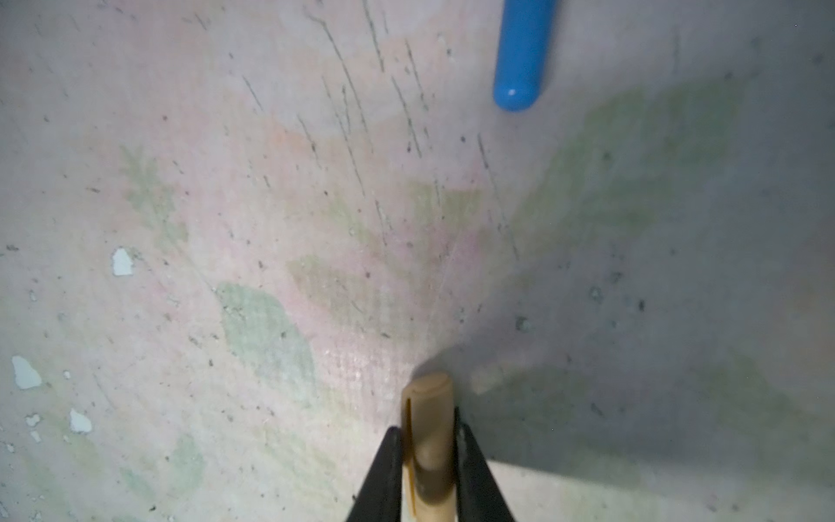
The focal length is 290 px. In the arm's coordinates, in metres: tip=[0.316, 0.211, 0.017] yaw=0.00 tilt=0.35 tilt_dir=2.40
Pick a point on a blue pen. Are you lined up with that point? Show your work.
Blue pen: pixel (520, 20)
Spot straight below the gripper: (421, 441)
Error right in the image ≈ 0.023 m
Error up in the image ≈ 0.104 m
Image right, in the arm's axes = (cos(yaw), sin(yaw)) = (cos(0.00), sin(0.00)) = (1.000, 0.000)
Image up, in the arm's axes = (-sin(yaw), cos(yaw)) = (0.000, 1.000)
Move = error right · image right + error up · image up = 0.023 · (1.000, 0.000) + 0.104 · (0.000, 1.000) = (0.023, 0.104) m
Goal = tip + move = (0.316, 0.211) + (0.023, 0.104) = (0.339, 0.315) m
Length of the move = √(0.023² + 0.104²) = 0.107 m
Lined up (within 0.02 m)? 0.107 ≥ 0.02, so no
